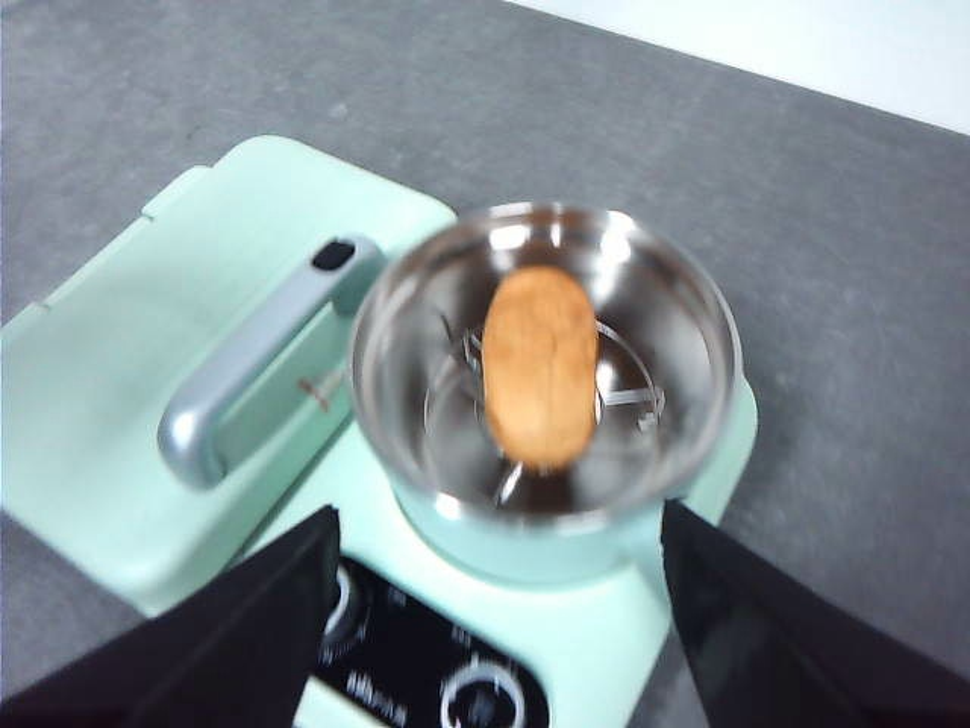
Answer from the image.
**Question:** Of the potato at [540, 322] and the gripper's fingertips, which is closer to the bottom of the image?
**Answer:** the gripper's fingertips

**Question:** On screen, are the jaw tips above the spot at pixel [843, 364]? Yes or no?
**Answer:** no

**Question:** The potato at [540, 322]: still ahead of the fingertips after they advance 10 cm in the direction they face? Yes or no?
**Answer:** yes

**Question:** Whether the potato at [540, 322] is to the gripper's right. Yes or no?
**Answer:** yes

